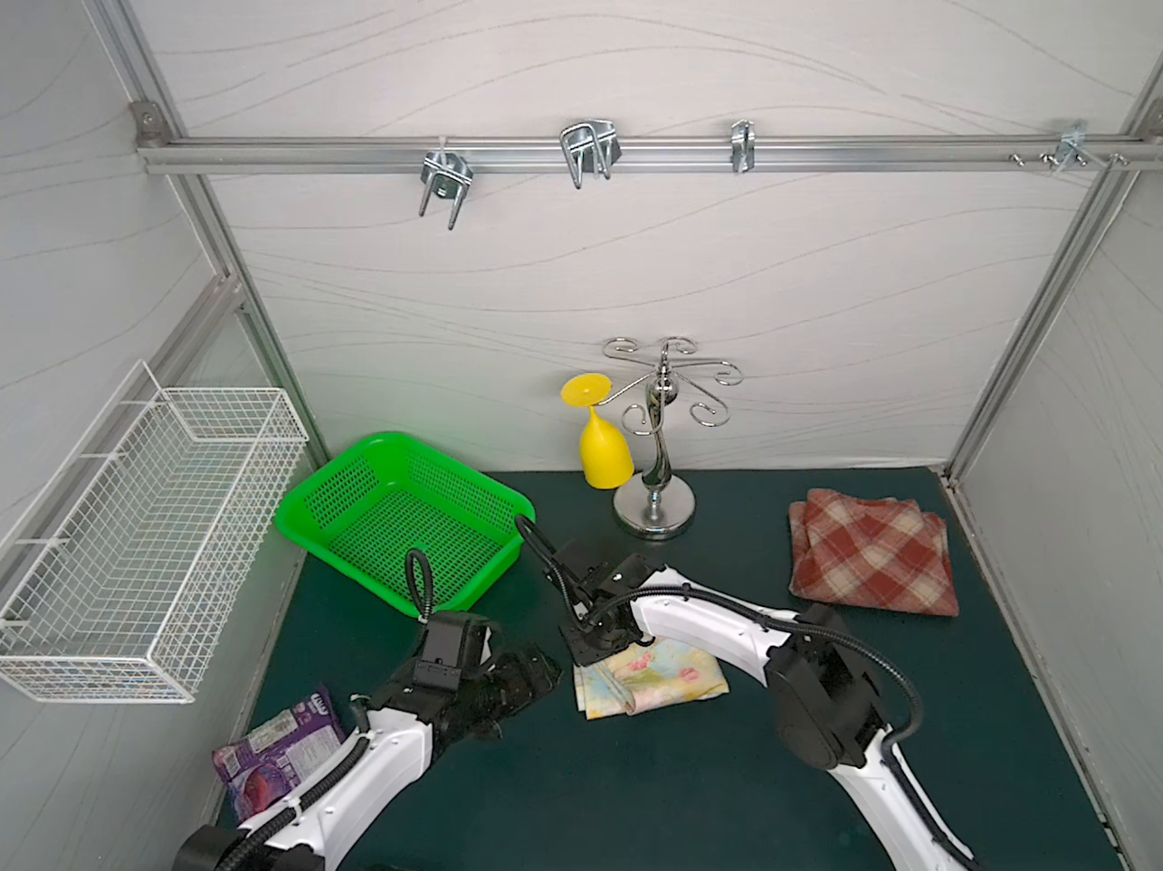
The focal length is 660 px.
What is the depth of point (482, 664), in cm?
74.8
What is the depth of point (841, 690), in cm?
61.5
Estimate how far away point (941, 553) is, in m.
1.094
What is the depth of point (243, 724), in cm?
97.2
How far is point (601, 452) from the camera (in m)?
1.032
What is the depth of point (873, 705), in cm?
61.9
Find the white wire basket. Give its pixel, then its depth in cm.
(177, 496), 76.9 cm
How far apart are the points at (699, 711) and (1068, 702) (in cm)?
56.6
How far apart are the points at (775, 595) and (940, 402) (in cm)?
47.3
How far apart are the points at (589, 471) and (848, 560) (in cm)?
44.0
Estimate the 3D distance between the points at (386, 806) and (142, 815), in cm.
43.5
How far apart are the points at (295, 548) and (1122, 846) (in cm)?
123.5
